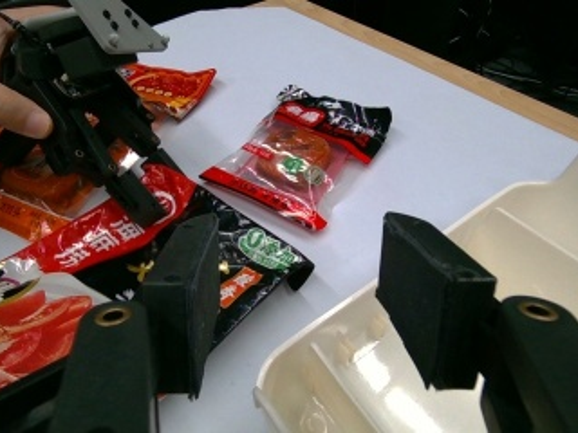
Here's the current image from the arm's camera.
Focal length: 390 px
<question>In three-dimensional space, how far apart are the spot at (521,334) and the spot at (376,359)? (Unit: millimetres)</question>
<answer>174</answer>
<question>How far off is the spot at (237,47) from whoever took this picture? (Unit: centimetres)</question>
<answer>49.5</answer>
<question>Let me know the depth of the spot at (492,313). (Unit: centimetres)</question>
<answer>7.3</answer>
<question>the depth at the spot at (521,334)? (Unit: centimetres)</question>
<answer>6.3</answer>
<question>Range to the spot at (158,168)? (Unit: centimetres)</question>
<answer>29.1</answer>
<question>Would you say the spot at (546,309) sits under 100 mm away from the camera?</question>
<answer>Yes.</answer>
